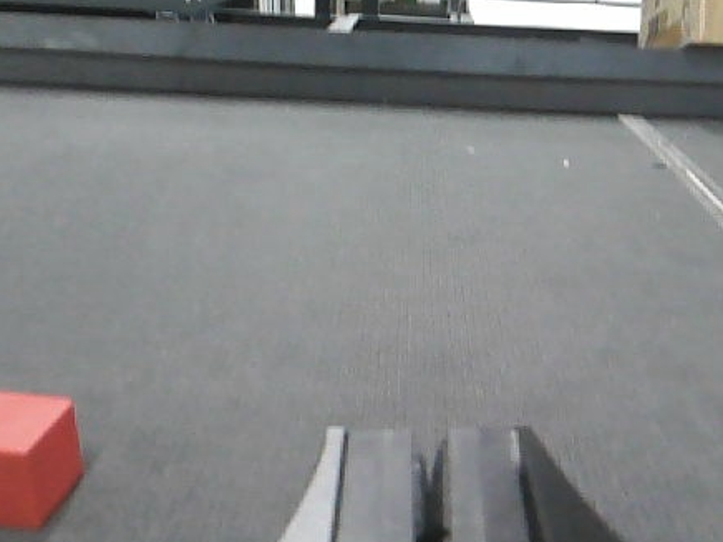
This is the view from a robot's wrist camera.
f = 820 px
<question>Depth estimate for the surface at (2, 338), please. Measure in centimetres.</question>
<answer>Its depth is about 45.3 centimeters.</answer>
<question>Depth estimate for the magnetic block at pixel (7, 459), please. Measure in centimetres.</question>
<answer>Its depth is about 30.5 centimeters.</answer>
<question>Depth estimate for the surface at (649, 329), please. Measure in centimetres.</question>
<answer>Its depth is about 46.5 centimeters.</answer>
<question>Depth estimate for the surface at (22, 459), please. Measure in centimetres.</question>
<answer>Its depth is about 30.4 centimeters.</answer>
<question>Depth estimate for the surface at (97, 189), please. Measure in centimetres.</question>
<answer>Its depth is about 67.9 centimeters.</answer>
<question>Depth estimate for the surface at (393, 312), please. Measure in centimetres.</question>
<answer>Its depth is about 48.3 centimeters.</answer>
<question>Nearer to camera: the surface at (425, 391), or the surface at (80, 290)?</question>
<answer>The surface at (425, 391) sits closer.</answer>
